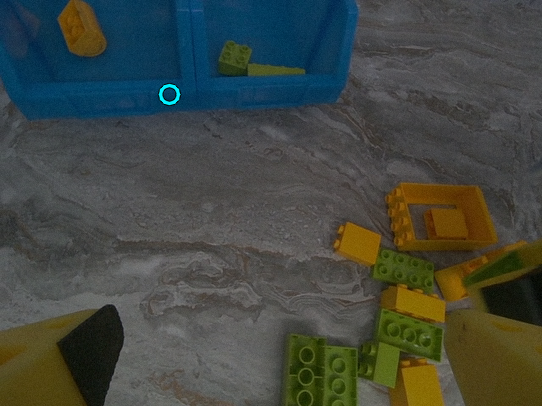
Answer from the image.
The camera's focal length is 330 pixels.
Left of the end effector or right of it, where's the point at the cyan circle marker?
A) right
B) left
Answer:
B
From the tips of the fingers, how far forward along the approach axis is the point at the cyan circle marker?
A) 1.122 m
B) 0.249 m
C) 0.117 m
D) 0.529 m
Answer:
B
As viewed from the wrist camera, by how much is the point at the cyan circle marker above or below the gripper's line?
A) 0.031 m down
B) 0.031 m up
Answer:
B
